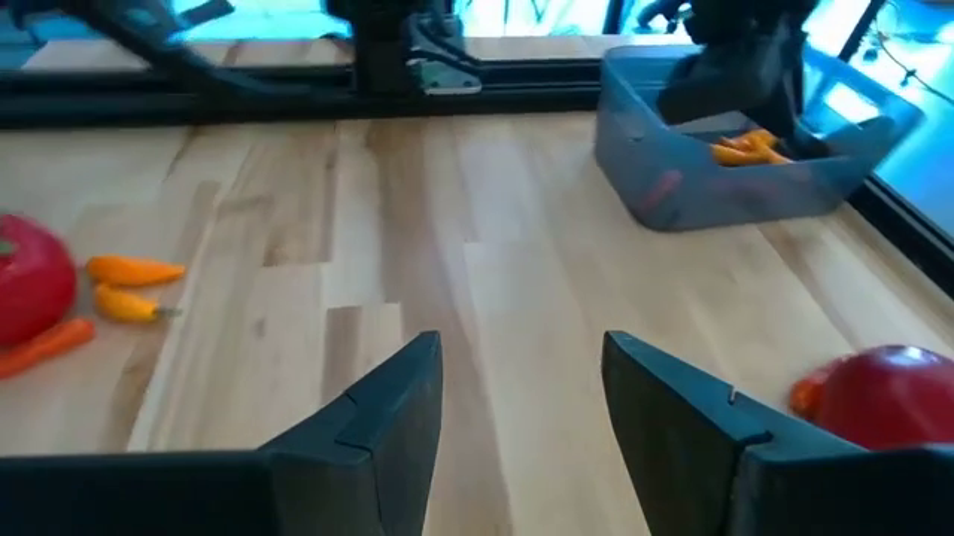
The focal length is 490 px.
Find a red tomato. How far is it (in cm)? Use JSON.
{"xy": [38, 270], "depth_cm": 24.2}
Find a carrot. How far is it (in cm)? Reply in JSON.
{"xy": [111, 268], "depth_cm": 28.5}
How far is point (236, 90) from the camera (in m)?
0.409
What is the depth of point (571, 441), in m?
0.241
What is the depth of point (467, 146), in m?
0.419
